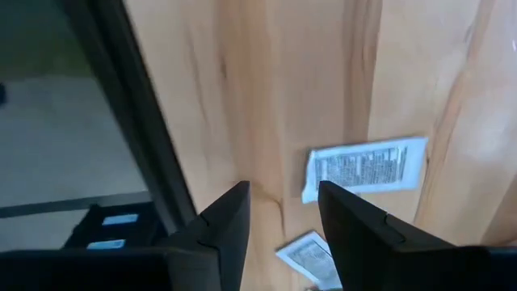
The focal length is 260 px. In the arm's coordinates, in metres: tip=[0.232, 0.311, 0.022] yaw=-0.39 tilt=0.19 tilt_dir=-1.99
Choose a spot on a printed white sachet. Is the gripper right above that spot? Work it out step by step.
Printed white sachet: pixel (367, 168)
Where the gripper would land: (284, 156)
Gap right in the image: about 0.044 m
Gap up in the image: about -0.009 m
Image right, in the arm's axes = (cos(yaw), sin(yaw)) = (cos(-0.39), sin(-0.39)) = (0.925, -0.380)
Image up, in the arm's axes = (-sin(yaw), cos(yaw)) = (0.380, 0.925)
Move = gap right * image right + gap up * image up = 0.044 * (0.925, -0.380) + (-0.009) * (0.380, 0.925) = (0.037, -0.025) m
New position = tip + move = (0.232, 0.311) + (0.037, -0.025) = (0.269, 0.286) m
Distance to move = sqrt(0.037^2 + (-0.025)^2) = 0.045 m
Lined up (within 0.02 m)? 0.045 >= 0.02, so no
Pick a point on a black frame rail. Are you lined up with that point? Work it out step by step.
Black frame rail: pixel (142, 121)
Where the gripper would land: (284, 156)
Gap right in the image: about -0.066 m
Gap up in the image: about 0.021 m
Image right, in the arm's axes = (cos(yaw), sin(yaw)) = (cos(-0.39), sin(-0.39)) = (0.925, -0.380)
Image up, in the arm's axes = (-sin(yaw), cos(yaw)) = (0.380, 0.925)
Move = gap right * image right + gap up * image up = -0.066 * (0.925, -0.380) + 0.021 * (0.380, 0.925) = (-0.053, 0.045) m
New position = tip + move = (0.232, 0.311) + (-0.053, 0.045) = (0.179, 0.356) m
Distance to move = sqrt((-0.053)^2 + 0.045^2) = 0.070 m
Lined up (within 0.02 m)? 0.070 >= 0.02, so no
